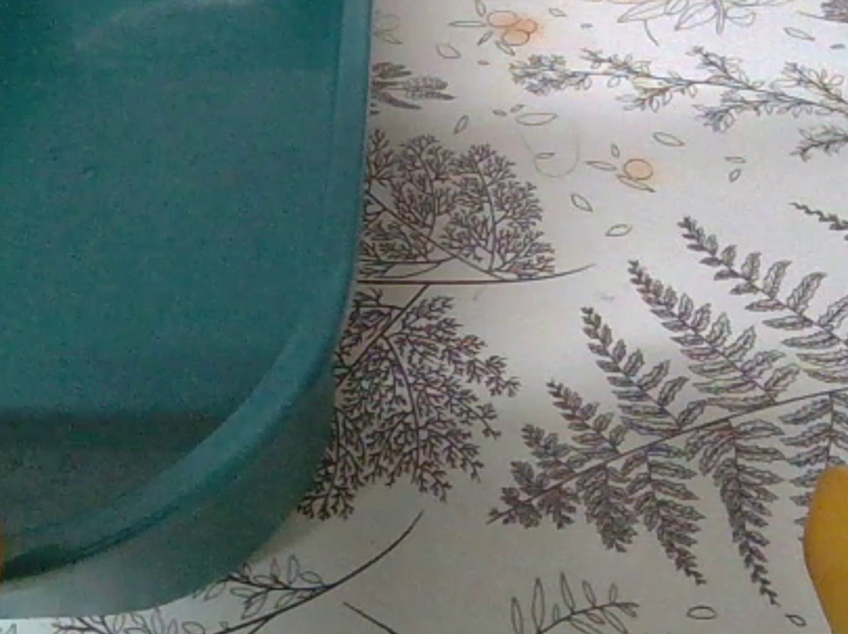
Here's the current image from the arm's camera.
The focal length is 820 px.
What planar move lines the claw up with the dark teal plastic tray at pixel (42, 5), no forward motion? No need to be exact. Left 12 cm, then up 2 cm
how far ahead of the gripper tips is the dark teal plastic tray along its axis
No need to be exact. 21 cm
